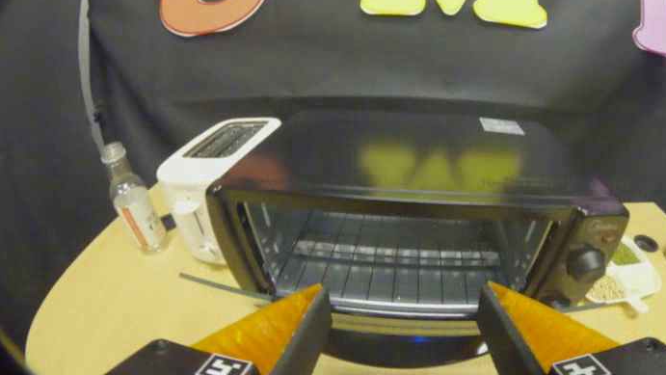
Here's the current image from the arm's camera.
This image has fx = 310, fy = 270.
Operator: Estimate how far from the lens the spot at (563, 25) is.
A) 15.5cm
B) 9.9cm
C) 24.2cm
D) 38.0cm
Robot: D) 38.0cm
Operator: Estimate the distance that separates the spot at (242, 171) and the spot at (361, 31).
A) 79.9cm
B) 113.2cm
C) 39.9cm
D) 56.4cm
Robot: C) 39.9cm
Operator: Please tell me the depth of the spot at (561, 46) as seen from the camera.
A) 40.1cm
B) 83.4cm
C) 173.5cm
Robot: A) 40.1cm
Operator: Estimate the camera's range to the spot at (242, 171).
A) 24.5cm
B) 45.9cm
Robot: A) 24.5cm
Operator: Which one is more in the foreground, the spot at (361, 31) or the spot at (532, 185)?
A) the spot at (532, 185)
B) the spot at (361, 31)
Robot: A) the spot at (532, 185)
